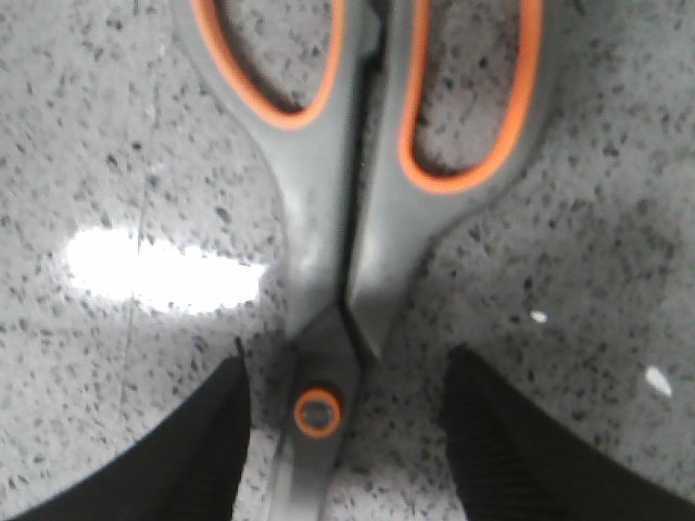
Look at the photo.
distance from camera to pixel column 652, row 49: 0.12 m.
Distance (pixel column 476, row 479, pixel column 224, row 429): 0.05 m.
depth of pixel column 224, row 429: 0.09 m.
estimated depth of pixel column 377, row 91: 0.11 m.
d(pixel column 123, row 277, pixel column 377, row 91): 0.07 m.
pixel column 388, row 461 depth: 0.13 m.
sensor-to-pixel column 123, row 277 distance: 0.13 m.
